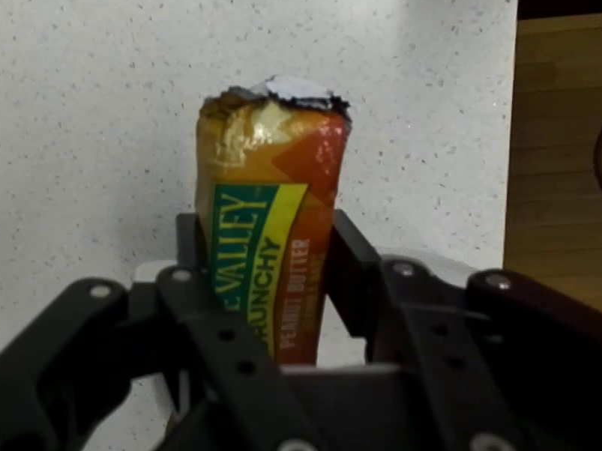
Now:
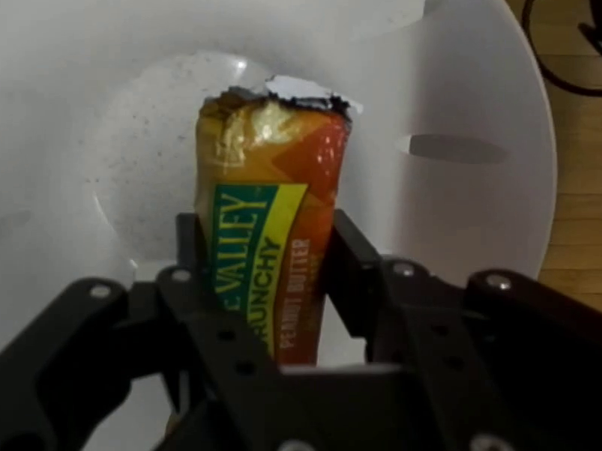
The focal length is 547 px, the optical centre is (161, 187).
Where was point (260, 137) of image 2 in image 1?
moved
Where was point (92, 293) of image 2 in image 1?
on the gripper
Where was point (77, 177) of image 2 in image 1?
hidden
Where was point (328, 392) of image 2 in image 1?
on the gripper
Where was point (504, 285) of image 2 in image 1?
on the gripper
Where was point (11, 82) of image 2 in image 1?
hidden
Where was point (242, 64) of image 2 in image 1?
hidden
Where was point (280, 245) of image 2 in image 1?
moved
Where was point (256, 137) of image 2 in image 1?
moved
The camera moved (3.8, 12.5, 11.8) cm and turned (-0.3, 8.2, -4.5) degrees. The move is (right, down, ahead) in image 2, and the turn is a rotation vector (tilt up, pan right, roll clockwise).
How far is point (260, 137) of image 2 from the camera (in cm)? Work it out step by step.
Match in image 1: it moved, so can't triangulate
Estimated depth ≈ 13.5 cm
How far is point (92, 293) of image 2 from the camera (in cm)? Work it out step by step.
Match in image 1: it moves with the camera, so can't triangulate
Estimated depth ≈ 11.9 cm
